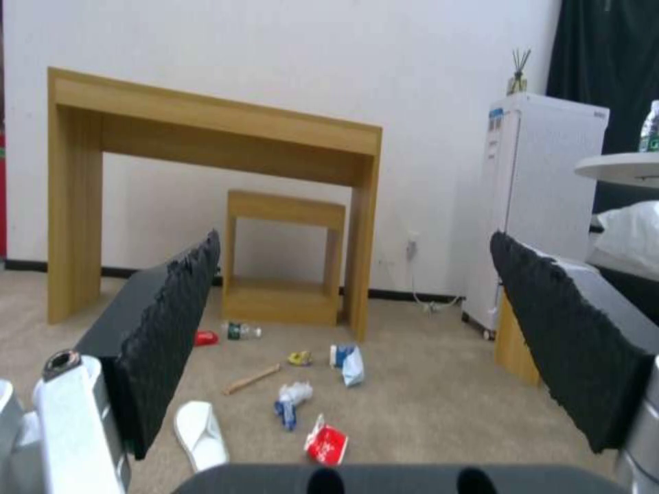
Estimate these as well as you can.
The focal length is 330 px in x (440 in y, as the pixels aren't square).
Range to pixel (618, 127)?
From the lens, pixel (618, 127) is about 249 cm away.

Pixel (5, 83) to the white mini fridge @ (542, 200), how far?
The distance from pixel (5, 83) to the white mini fridge @ (542, 200) is 288 cm.

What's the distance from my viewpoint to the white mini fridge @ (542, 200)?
The camera depth at the white mini fridge @ (542, 200) is 176 cm.

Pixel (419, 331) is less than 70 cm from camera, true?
No

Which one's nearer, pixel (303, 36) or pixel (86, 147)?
Between pixel (303, 36) and pixel (86, 147), the one that comes first in depth is pixel (86, 147).

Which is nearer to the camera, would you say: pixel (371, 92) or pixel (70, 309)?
Of pixel (371, 92) and pixel (70, 309), the lower depth value goes to pixel (70, 309).

